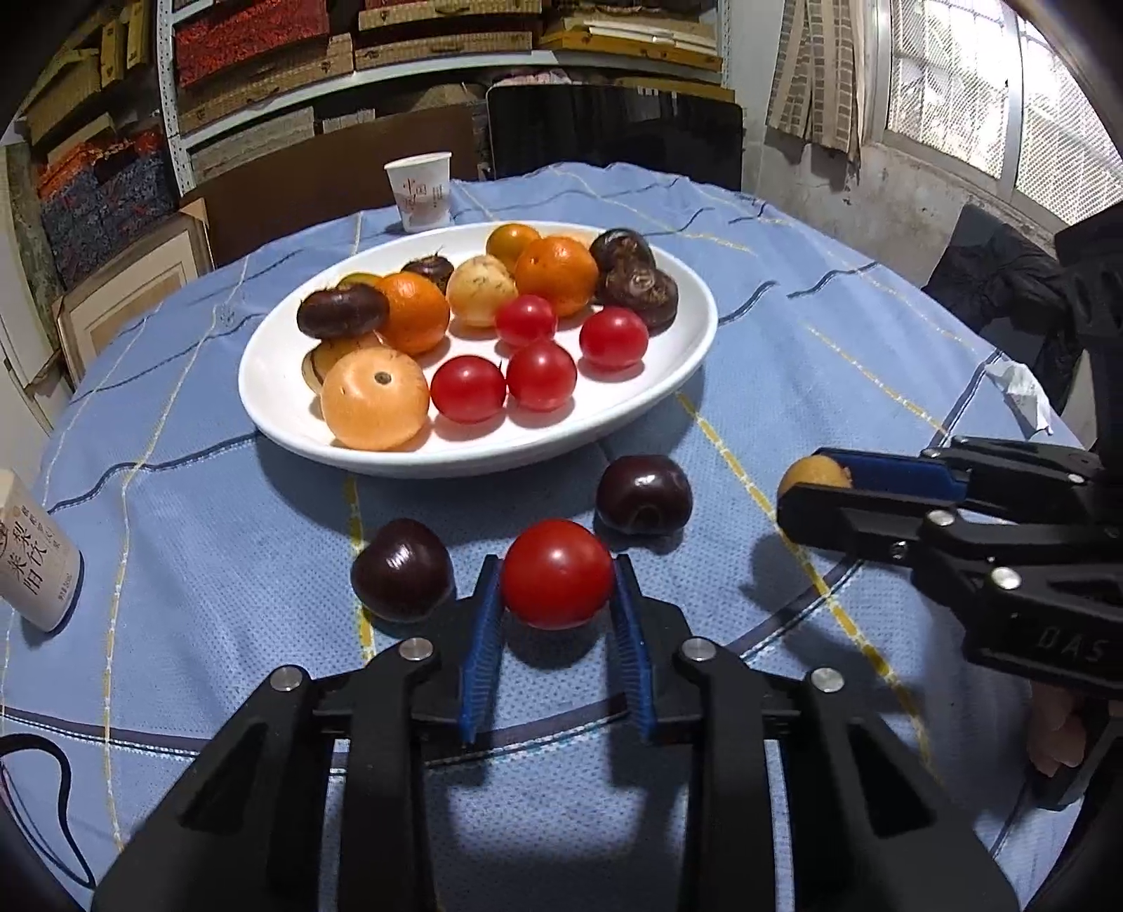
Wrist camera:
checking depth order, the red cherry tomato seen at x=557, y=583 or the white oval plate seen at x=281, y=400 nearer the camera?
the red cherry tomato
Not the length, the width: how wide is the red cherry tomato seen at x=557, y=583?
29 millimeters
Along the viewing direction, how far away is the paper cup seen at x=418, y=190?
366 millimeters
